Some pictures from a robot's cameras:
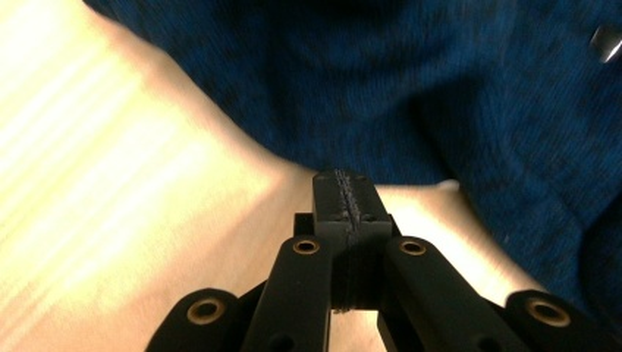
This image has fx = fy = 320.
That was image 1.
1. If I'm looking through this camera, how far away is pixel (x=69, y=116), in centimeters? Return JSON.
{"estimate_cm": 11.3}
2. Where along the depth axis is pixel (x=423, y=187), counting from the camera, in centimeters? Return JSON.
{"estimate_cm": 12.0}
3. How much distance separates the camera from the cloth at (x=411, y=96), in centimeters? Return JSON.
{"estimate_cm": 11.6}
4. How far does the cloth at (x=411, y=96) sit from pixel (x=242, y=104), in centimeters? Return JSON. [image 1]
{"estimate_cm": 6.2}
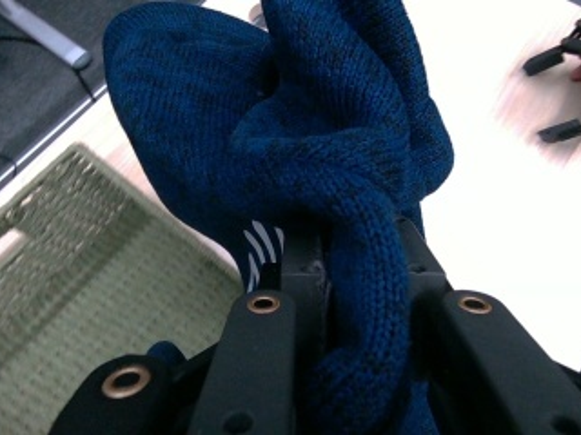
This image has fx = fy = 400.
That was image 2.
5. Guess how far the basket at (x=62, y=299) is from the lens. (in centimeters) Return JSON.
{"estimate_cm": 41.2}
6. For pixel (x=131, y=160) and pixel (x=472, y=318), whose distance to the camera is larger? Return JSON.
{"estimate": "pixel (x=131, y=160)"}
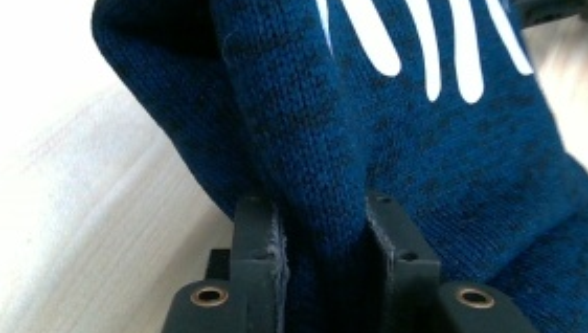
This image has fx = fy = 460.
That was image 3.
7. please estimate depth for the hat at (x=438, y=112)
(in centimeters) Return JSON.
{"estimate_cm": 15.1}
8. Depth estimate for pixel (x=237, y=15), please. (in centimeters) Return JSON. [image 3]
{"estimate_cm": 8.2}
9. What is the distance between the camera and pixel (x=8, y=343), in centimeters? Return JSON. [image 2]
{"estimate_cm": 40.1}
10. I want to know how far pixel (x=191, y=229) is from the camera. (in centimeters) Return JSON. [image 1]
{"estimate_cm": 11.2}
